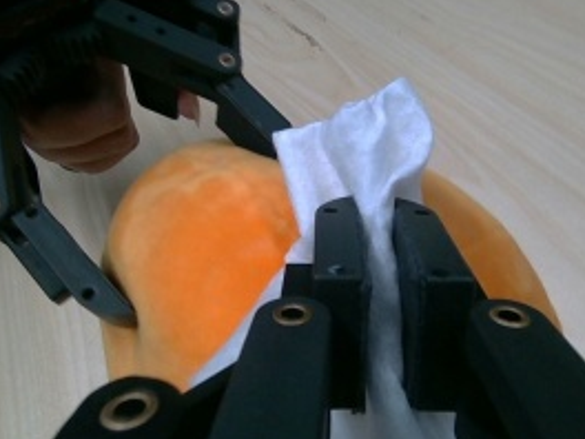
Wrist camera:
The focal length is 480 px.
Say how much deeper the surface at (x=202, y=327) sits than the surface at (x=320, y=295). I need it in cm. Format: JSON
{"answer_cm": 3.5}
Is distance camera to the single white wet wipe located at (x=357, y=158) smaller than 5 centimetres? Format: JSON
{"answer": false}
the depth at the surface at (x=413, y=415), in cm? Format: JSON
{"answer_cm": 7.6}
The surface at (x=375, y=56) is further than the surface at (x=406, y=158) by how much, in cm? Format: JSON
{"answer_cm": 21.2}
What's the camera depth reading for the surface at (x=242, y=109), in cm? Format: JSON
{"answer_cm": 15.3}
What's the as-the-crow-flies distance from the surface at (x=202, y=327) to the surface at (x=375, y=56), in cm? Format: JSON
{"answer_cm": 26.9}
